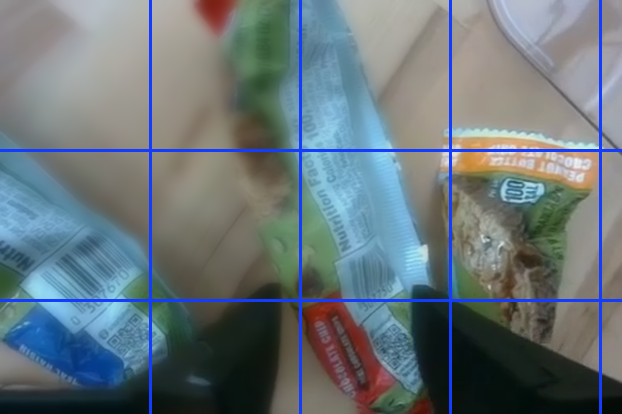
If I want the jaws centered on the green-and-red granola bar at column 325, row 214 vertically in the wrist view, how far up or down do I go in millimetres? up: 24
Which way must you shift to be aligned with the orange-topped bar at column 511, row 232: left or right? right
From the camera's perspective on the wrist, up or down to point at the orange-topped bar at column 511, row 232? up
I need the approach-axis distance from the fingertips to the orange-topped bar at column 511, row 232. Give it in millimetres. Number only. 9
